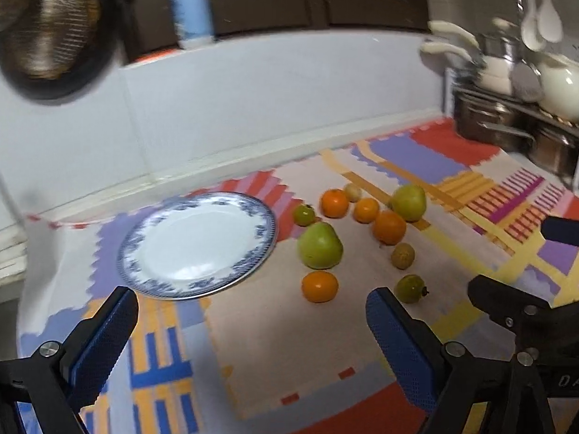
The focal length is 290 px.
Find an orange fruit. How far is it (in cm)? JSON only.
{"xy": [318, 284], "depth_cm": 25.7}
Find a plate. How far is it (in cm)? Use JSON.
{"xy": [196, 246], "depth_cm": 37.1}
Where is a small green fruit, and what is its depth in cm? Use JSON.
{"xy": [302, 214], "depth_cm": 36.6}
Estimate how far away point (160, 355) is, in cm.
23.8
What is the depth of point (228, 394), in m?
0.198
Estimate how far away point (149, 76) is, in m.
0.393
